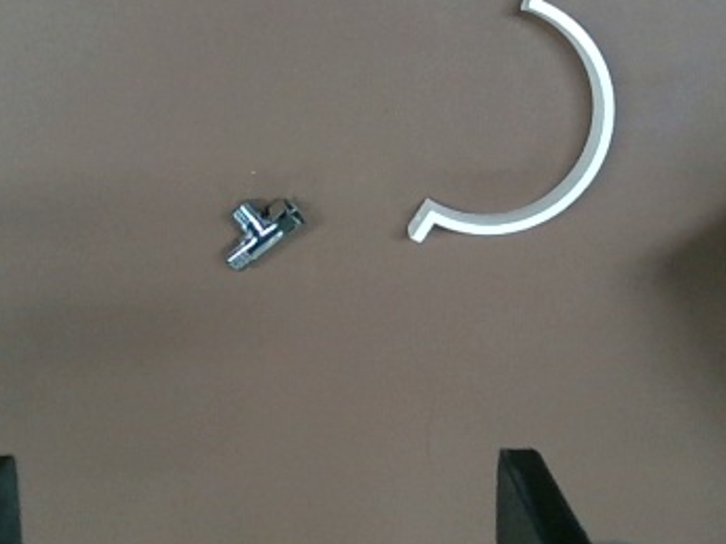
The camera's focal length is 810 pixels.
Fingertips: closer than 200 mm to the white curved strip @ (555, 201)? no
